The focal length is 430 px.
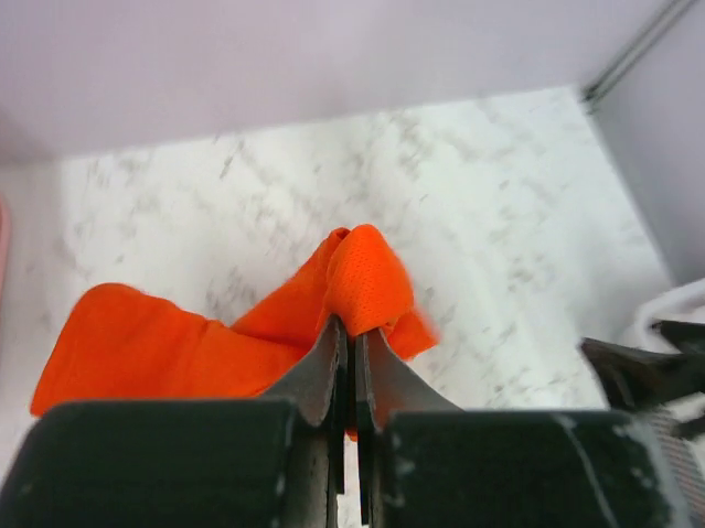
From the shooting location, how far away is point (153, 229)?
60.6 cm

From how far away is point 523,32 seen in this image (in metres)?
0.634

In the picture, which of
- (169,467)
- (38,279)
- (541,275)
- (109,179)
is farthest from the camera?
(541,275)

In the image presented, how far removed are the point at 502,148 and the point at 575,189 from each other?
0.463 ft

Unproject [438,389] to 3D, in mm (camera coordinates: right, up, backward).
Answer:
(117, -171, -584)

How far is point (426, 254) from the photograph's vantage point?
64.8 centimetres

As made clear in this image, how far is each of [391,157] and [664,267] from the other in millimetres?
485

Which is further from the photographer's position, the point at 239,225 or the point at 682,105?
the point at 682,105

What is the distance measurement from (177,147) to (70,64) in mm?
181

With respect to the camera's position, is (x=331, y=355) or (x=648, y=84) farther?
(x=648, y=84)

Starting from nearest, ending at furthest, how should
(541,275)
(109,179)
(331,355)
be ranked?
1. (331,355)
2. (109,179)
3. (541,275)

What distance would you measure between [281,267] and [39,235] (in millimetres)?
327

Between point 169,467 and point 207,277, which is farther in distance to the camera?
point 207,277

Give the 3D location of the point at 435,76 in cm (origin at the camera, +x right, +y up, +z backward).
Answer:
(13.0, 29.4, -67.5)

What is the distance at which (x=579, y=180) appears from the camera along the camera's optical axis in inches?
28.79

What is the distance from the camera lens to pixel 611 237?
70.2cm

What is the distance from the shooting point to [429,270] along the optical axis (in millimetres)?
640

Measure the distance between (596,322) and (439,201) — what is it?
0.302 m

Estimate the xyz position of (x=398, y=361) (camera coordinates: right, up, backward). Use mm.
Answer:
(10, -22, -98)

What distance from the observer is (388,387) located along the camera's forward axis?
0.269 ft

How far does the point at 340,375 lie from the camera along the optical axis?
0.300ft

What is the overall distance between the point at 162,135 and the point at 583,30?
0.663 m

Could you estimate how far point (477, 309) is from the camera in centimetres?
62.9
